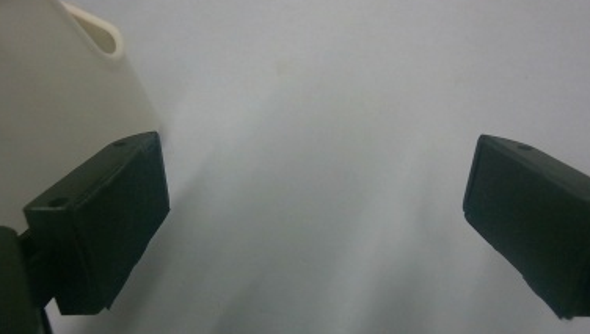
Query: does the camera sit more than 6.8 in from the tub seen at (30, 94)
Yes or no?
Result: no
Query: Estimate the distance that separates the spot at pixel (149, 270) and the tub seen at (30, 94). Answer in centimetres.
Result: The distance is about 7.0 cm.
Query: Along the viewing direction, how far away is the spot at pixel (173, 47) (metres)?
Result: The camera is 0.192 m from the spot at pixel (173, 47).
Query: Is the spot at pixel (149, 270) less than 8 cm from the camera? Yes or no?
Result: no
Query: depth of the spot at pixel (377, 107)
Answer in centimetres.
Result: I'd estimate 15.7 cm.
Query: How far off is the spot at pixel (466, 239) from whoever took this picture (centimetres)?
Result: Close to 12.3 cm.
